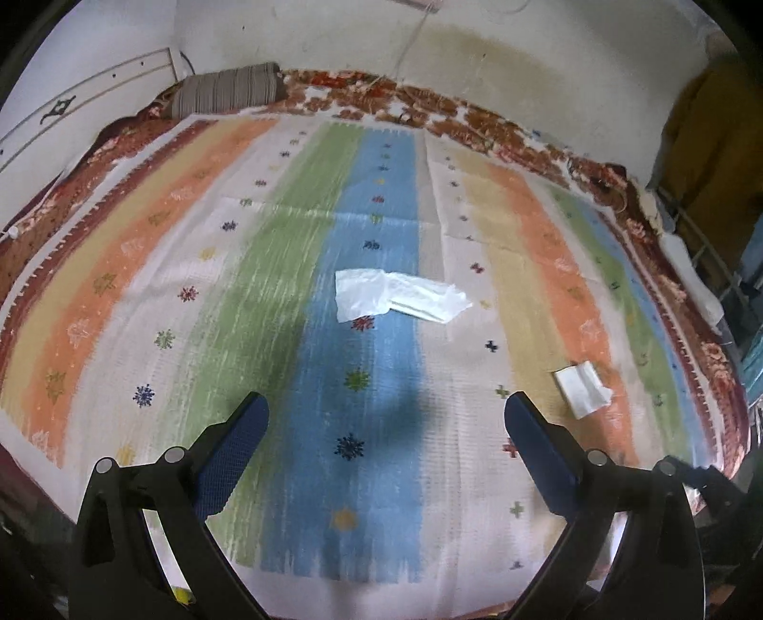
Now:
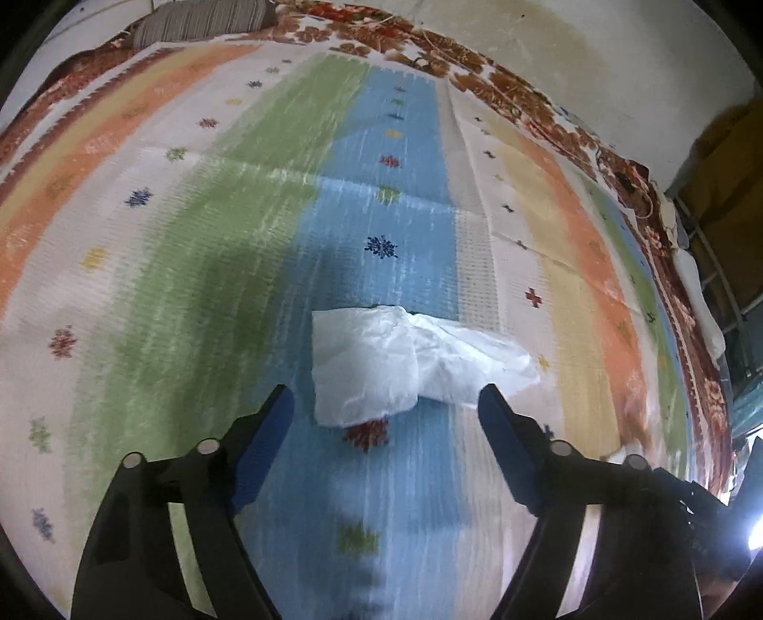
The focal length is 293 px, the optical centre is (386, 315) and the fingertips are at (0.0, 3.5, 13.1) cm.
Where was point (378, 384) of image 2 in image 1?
[366, 297]
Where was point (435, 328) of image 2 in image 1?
[399, 277]
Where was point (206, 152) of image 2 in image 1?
[265, 202]
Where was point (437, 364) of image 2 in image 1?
[399, 291]
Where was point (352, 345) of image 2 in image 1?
[354, 282]
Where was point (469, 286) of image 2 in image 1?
[426, 262]
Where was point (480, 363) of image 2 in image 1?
[428, 294]
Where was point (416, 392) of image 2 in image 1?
[388, 303]
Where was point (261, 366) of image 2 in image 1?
[309, 299]
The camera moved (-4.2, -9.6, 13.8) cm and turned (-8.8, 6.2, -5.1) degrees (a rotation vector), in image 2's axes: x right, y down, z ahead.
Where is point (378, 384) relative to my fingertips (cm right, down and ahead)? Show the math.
Match in image 1: (366, 297)
Lens distortion: small
Without the rotation = (366, 297) rotated by (8.8, -6.2, 5.1) degrees = (337, 247)
Parallax in y = 247 - 384 = -137 px
Pixels from centre = 247 - 315 = -68 px
Depth = (focal length × move down - pixels from centre × move ahead) / parallax = (293 × (-9.6) - (-68) × 13.8) / (-137) = (-2812.8 - (-938.4)) / (-137) = -1874.4 / (-137) = 13.7 cm
Right of the camera = (x - centre x) × depth / focal length = (378 - 386) × 13.7 / 293 = -0.4 cm
Down from the camera = (y - centre y) × depth / focal length = (384 - 315) × 13.7 / 293 = 3.2 cm
Offset = (right, down, depth) - fingertips = (-0.4, 3.2, 13.7) - (0.0, 3.5, 13.1) = (-0.4, -0.3, 0.6) cm
Would closing now pinch that exact spot? maybe
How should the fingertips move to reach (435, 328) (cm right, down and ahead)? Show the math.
Match in image 1: (399, 277)
Lens distortion: small
Without the rotation = (399, 277) rotated by (8.8, -6.2, 5.1) degrees = (373, 230)
Parallax in y = 230 - 328 = -98 px
Pixels from centre = 230 - 315 = -85 px
Depth = (focal length × move down - pixels from centre × move ahead) / parallax = (293 × (-9.6) - (-85) × 13.8) / (-98) = (-2812.8 - (-1173)) / (-98) = -1639.8 / (-98) = 16.7 cm
Right of the camera = (x - centre x) × depth / focal length = (435 - 386) × 16.7 / 293 = 2.8 cm
Down from the camera = (y - centre y) × depth / focal length = (328 - 315) × 16.7 / 293 = 0.7 cm
Offset = (right, down, depth) - fingertips = (2.8, 0.7, 16.7) - (0.0, 3.5, 13.1) = (2.8, -2.8, 3.6) cm
Would closing now pinch that exact spot? no
